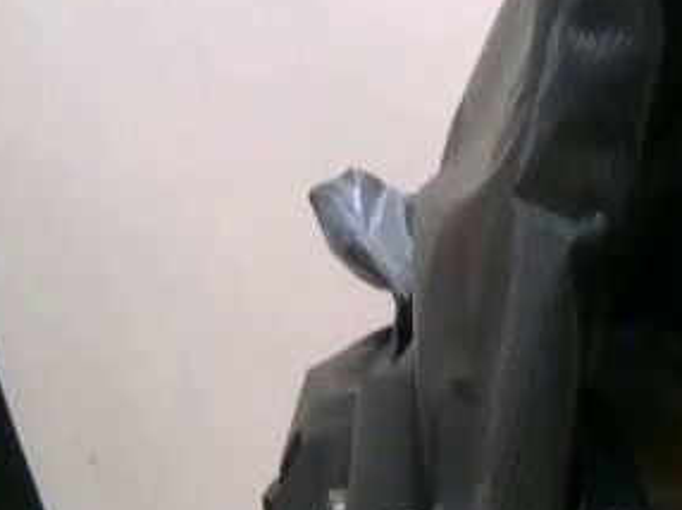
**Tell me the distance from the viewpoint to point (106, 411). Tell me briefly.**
Point (106, 411) is at a depth of 0.550m.

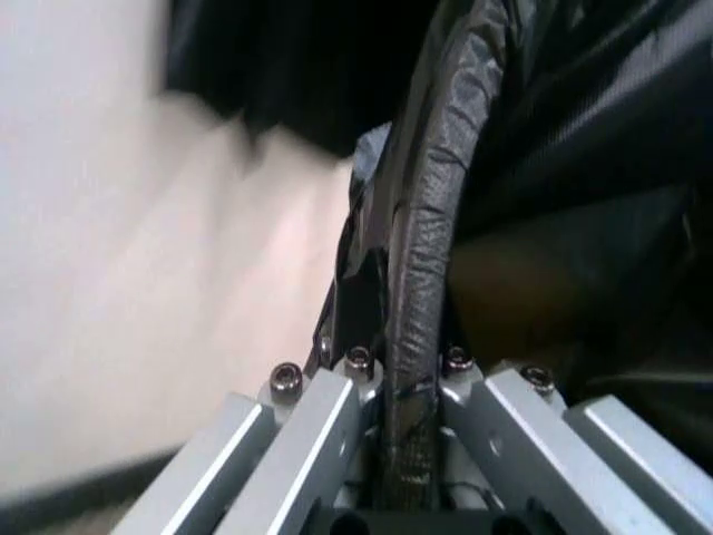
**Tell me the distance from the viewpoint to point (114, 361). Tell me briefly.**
Point (114, 361) is at a depth of 0.372m.

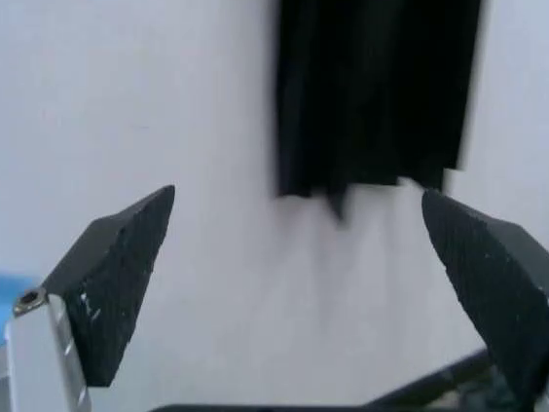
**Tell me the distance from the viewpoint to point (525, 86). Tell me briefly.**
Point (525, 86) is at a depth of 0.542m.

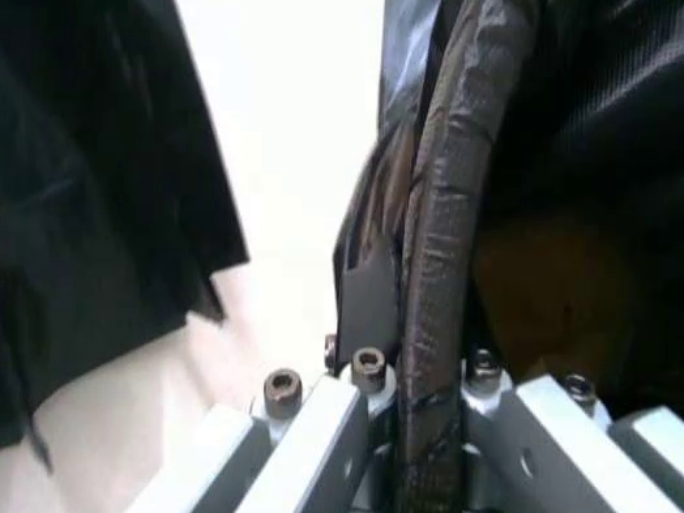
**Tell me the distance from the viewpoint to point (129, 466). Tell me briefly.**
Point (129, 466) is at a depth of 0.406m.

